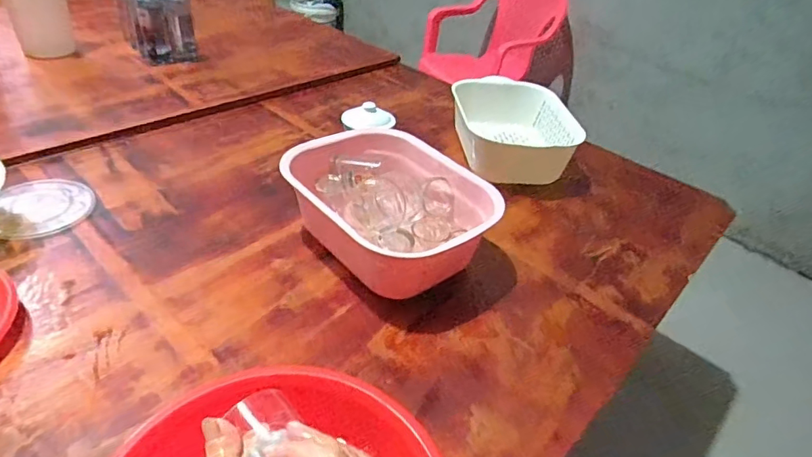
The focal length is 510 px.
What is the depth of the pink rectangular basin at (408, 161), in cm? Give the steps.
Edge pixels: (293, 147), (464, 269)
Actual size ≈ 30.4 cm
Apparent size = sqrt((464 - 293)^2 + (269 - 147)^2) = 210 px
Depth = focal length * actual size / apparent size = 510 * 30.4 / 210 = 73.8 cm
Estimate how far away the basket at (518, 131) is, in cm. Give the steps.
Edge pixels: (456, 130), (585, 130)
Actual size ≈ 25.1 cm
Apparent size = 585 - 456 = 129 px
Depth = focal length * actual size / apparent size = 510 * 25.1 / 129 = 99.2 cm
